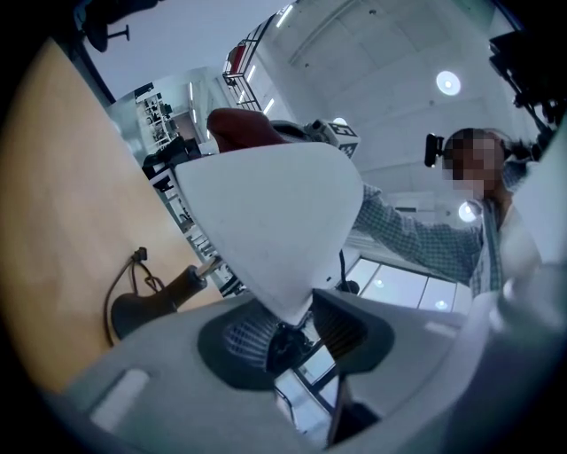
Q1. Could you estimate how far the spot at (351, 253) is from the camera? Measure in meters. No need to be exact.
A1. 4.67 meters

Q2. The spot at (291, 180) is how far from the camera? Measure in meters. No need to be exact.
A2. 0.11 meters

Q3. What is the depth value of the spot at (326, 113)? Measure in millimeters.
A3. 3642 millimeters

